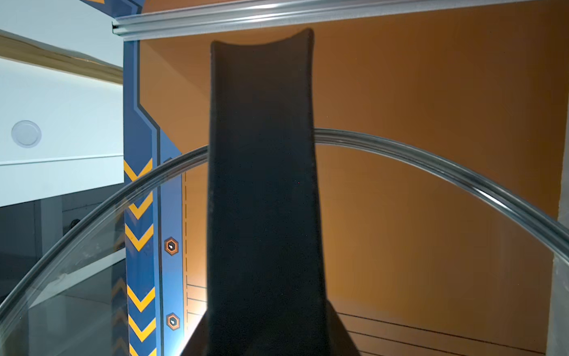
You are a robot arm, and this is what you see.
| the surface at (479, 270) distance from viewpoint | 22 inches. |
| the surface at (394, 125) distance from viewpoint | 22 inches. |
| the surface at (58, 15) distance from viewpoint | 55 inches. |
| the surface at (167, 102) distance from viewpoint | 27 inches. |
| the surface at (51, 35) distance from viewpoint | 55 inches. |
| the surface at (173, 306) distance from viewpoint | 29 inches. |
